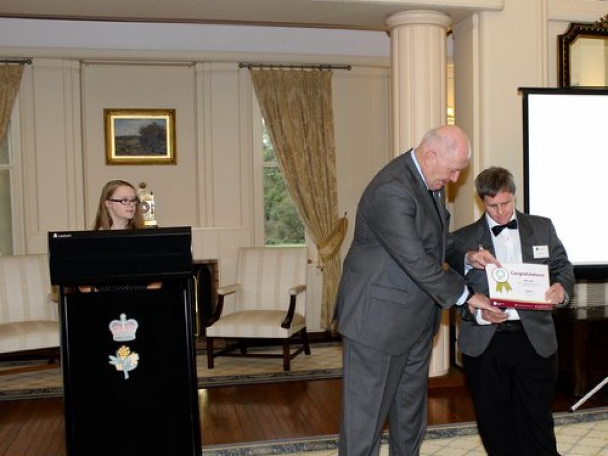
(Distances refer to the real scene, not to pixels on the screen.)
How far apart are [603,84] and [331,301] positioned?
3.18 m

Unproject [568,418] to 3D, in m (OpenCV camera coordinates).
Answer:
(1.60, 1.15, 4.18)

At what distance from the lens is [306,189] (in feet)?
22.3

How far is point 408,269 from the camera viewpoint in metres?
2.65

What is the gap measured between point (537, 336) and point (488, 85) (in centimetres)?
242

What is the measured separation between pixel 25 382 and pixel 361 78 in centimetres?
416

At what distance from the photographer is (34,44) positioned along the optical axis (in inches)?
246

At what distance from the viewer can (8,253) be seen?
647 cm

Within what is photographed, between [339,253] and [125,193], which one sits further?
[339,253]

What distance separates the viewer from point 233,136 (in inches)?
267

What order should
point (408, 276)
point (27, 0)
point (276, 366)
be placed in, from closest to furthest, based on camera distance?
point (408, 276) → point (27, 0) → point (276, 366)

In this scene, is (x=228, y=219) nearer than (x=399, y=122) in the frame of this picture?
No

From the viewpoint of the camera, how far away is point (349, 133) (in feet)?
23.0

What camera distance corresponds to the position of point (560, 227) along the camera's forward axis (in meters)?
4.21

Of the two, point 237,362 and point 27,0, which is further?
point 237,362

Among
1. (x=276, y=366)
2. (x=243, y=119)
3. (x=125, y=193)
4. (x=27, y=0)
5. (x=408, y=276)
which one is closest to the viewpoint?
(x=408, y=276)

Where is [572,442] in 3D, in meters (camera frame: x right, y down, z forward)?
(1.48, 1.18, 3.81)

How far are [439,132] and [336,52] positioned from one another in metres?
4.36

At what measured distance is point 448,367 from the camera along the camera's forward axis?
5.18 m

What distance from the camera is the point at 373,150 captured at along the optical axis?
709cm

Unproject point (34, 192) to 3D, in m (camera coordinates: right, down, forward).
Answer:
(-2.50, -0.33, 6.44)

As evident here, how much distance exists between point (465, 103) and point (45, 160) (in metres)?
3.86

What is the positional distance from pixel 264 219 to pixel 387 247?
4.30m
